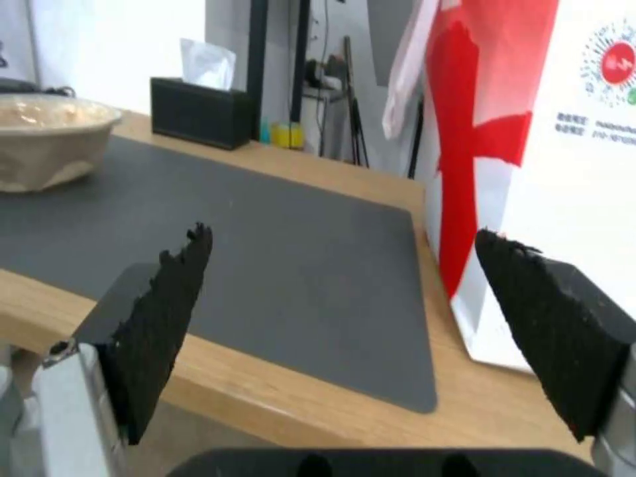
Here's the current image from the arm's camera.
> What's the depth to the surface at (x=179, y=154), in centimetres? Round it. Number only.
66
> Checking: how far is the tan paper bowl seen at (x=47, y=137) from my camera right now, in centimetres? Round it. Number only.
38
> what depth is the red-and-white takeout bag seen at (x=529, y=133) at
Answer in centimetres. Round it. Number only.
23
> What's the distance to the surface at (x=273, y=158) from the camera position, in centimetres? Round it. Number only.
76
